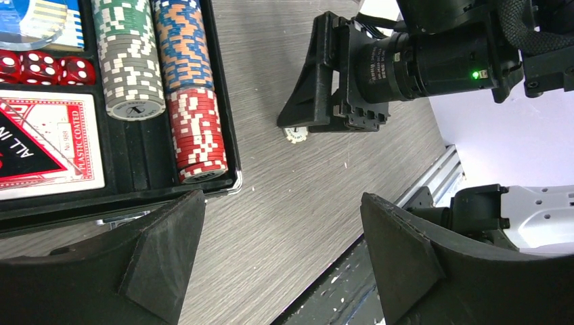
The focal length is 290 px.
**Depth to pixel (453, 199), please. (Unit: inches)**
16.4 in

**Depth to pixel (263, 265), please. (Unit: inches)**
11.7 in

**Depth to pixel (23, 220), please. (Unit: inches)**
6.3 in

